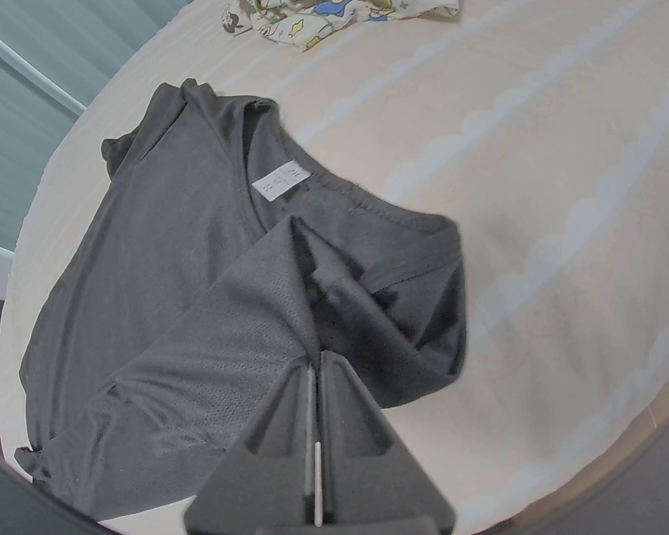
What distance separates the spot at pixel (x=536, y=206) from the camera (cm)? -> 10.5cm.
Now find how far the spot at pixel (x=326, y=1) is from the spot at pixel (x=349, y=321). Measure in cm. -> 29.7cm.
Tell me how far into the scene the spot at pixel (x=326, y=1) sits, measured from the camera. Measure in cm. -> 17.5cm.
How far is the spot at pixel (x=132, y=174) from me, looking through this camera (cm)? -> 23.0cm.
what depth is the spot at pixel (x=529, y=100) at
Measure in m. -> 0.115m.
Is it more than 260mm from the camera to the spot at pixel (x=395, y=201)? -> No.
